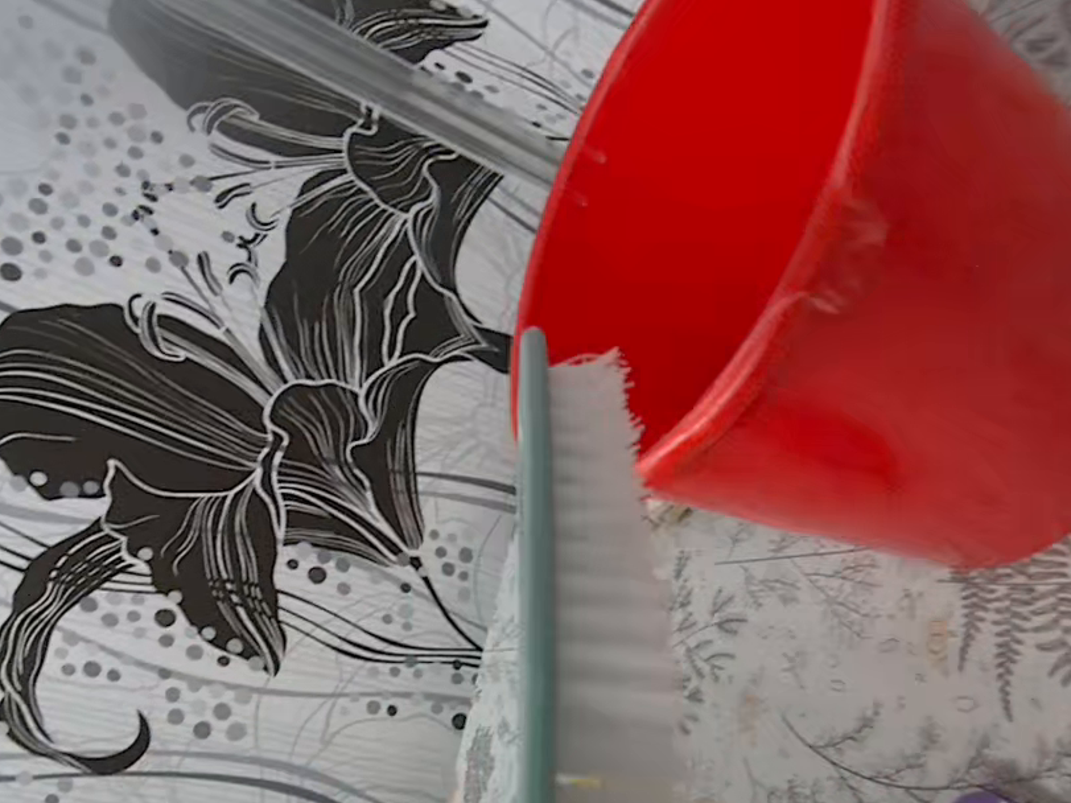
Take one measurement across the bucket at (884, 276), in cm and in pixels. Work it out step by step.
Physical size ≈ 24.3 cm
Opposite edges: (638, 14), (1061, 537)
Size in the image = √((1061 − 638)² + (537 − 14)²) = 673 px
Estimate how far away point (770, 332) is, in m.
0.219
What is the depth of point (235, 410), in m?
0.769
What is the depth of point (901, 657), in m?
0.381
